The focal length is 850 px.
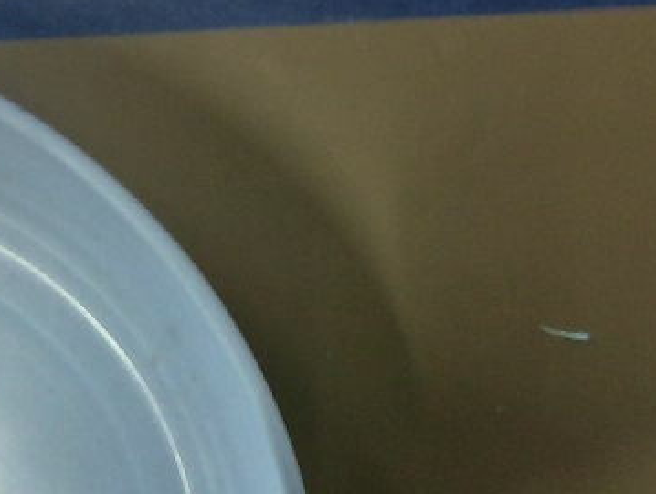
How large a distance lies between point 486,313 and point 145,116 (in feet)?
0.232

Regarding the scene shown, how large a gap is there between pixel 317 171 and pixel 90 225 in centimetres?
4.1

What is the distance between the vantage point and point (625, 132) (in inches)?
5.85

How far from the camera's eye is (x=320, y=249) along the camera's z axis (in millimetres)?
154

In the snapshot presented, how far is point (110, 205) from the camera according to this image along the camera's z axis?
140 mm

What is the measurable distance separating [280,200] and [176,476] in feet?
0.184

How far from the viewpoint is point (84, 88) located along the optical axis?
0.152m

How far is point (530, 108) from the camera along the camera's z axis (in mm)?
149

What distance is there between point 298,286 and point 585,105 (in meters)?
0.057

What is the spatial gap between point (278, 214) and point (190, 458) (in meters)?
0.048

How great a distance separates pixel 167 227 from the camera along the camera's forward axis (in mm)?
155

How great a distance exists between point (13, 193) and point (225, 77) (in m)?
0.042

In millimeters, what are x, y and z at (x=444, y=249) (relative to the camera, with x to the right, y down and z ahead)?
(20, 1, 153)

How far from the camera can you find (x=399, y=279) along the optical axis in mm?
155

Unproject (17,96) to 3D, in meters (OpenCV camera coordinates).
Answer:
(-0.057, -0.028, 0.153)

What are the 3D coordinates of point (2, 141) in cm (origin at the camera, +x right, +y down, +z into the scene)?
(-5.5, -1.8, 14.0)

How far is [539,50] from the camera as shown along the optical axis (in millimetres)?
147

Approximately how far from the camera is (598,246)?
0.498 feet
